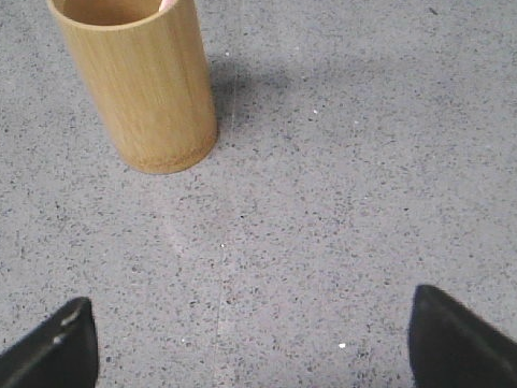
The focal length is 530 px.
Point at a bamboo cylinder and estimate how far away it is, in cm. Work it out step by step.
Pixel: (139, 56)
Edges: (85, 82), (199, 30)
Size in the image = √((199 − 85)² + (82 − 30)²) = 125 px
True size ≈ 7.4 cm
Distance from the camera = focal length × true size / size in the image = 530 × 7.4 / 125 = 31.4 cm
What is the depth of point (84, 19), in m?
0.318
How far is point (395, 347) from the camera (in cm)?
29.9
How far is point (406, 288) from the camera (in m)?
0.319
